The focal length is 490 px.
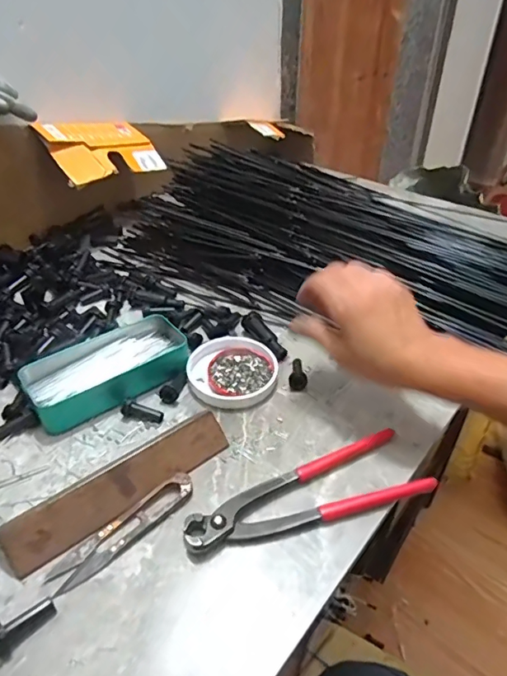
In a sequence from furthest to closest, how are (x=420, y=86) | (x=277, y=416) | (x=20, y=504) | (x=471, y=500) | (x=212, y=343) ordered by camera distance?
1. (x=420, y=86)
2. (x=471, y=500)
3. (x=212, y=343)
4. (x=277, y=416)
5. (x=20, y=504)

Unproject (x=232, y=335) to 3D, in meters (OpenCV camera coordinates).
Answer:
(-0.022, -0.002, 0.527)

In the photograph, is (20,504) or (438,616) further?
(438,616)

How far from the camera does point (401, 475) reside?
41.1cm

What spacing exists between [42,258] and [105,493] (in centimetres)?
40.8

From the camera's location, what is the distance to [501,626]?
106.2 centimetres

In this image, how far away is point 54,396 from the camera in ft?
1.507

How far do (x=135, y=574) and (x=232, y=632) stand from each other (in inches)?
3.03

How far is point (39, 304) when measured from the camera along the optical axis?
57.5 centimetres

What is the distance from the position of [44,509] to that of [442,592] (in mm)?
1051

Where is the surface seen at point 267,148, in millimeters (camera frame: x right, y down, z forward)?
(26, -354, 910)

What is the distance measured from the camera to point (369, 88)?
1800mm

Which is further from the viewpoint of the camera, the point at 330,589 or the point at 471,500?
the point at 471,500

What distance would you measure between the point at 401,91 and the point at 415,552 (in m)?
1.511

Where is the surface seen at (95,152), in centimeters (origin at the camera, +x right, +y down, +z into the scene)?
(-22.1, -25.8, 67.9)

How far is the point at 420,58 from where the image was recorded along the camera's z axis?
5.631ft

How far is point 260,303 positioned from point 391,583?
0.832m

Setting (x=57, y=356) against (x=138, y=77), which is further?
(x=138, y=77)

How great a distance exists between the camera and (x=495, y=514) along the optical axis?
4.177 ft

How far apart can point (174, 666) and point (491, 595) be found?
42.14 inches

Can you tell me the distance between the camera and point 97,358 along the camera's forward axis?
49.2 cm

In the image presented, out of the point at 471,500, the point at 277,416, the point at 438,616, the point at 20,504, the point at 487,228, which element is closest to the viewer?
the point at 20,504

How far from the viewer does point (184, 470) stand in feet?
1.307
